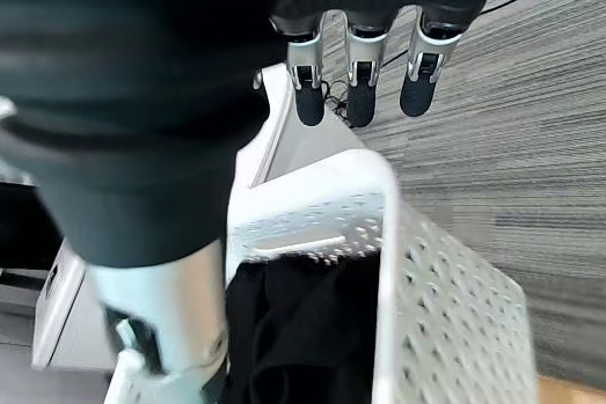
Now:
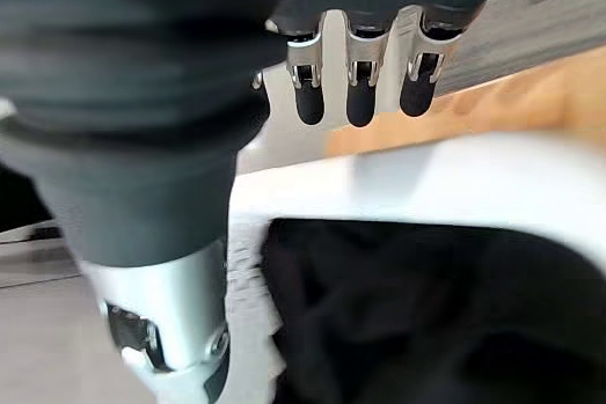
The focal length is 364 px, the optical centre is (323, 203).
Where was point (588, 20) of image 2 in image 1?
[536, 256]
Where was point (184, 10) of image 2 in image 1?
on the gripper
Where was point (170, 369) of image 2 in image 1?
on the gripper
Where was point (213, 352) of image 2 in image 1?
on the gripper
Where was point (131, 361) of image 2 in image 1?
on the gripper
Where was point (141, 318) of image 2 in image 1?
on the gripper
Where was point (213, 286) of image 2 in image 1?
on the gripper
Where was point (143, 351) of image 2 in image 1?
on the gripper
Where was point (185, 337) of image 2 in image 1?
on the gripper
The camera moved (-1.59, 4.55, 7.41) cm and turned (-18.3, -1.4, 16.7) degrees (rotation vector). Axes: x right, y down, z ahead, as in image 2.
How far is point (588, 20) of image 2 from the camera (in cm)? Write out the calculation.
In image 1: (536, 256)
Lens distortion: small
Corrected for the turn = (536, 256) rotated by (18.3, 1.4, -16.7) degrees = (544, 72)
Shift in y = 72 − 20 = 52 px
Pixels from centre = 72 − 203 = -131 px
Depth = (focal length × move down − pixels from centre × move ahead) / shift = (364 × 4.55 − (-131) × 7.41) / 52 = (1656.2 − (-970.71)) / 52 = 2626.91 / 52 = 50.5 cm
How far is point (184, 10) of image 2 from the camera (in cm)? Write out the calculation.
In image 1: it moves with the camera, so can't triangulate
Depth ≈ 4.3 cm
